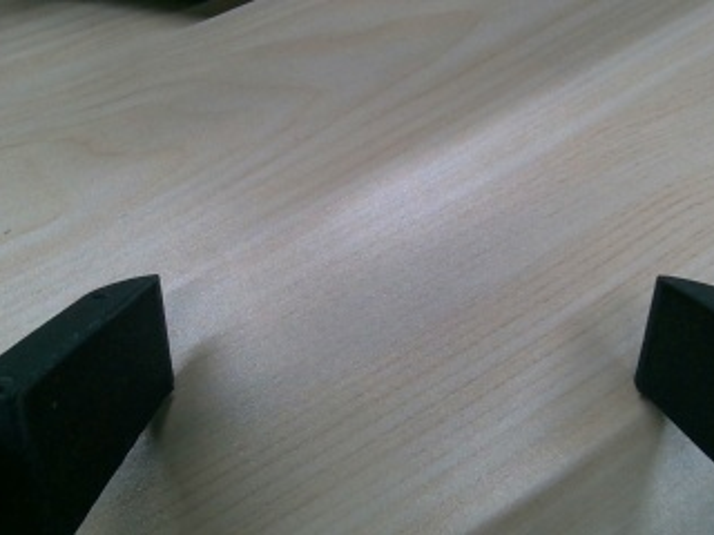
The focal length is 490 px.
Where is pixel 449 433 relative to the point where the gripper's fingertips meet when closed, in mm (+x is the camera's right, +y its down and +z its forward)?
(13, 35, 9)

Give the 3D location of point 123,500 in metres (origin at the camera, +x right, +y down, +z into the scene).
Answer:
(-0.047, 0.047, 0.096)

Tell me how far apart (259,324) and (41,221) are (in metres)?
0.08

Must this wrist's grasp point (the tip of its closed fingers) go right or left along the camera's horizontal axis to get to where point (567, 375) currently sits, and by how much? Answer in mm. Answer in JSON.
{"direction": "right", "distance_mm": 46}

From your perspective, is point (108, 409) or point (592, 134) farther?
point (592, 134)

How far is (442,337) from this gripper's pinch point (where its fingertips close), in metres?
0.03

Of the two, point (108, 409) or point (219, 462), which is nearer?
point (108, 409)

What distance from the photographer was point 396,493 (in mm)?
116

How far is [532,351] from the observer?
13.2cm

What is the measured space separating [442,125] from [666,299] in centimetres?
10.2

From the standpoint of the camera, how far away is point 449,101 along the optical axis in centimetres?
17.5

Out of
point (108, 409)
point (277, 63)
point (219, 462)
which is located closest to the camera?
point (108, 409)

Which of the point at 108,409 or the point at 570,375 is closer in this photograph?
the point at 108,409

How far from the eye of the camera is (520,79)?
18.0 centimetres

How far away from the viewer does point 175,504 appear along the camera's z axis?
11.4cm

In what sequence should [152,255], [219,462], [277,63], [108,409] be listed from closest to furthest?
[108,409] → [219,462] → [152,255] → [277,63]

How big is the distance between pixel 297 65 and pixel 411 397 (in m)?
0.13

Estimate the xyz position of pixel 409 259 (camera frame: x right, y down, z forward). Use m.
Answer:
(0.016, -0.002, 0.146)

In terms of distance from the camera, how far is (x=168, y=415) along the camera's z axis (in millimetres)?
110

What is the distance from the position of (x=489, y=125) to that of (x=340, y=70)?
0.198 feet

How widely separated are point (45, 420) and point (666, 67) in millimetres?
220

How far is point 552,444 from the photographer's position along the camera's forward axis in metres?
0.12

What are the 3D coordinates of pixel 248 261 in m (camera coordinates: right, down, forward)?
(-0.033, -0.002, 0.147)

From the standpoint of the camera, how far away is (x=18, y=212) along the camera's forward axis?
0.516ft

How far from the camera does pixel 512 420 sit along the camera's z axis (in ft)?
0.40

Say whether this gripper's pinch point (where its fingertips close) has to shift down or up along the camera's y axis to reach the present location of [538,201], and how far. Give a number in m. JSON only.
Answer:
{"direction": "up", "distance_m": 0.029}
